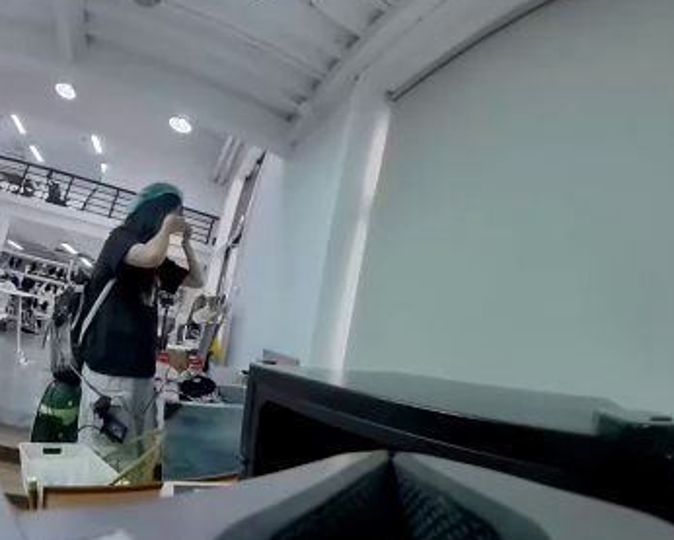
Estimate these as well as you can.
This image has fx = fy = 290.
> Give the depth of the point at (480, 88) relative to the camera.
3.5 feet
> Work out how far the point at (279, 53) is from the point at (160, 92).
3.3 feet
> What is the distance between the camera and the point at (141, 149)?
21.0 feet
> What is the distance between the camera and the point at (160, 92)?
6.9 feet
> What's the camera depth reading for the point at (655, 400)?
1.1 feet
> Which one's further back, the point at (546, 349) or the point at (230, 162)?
The point at (230, 162)
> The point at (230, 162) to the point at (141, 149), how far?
7.2 feet
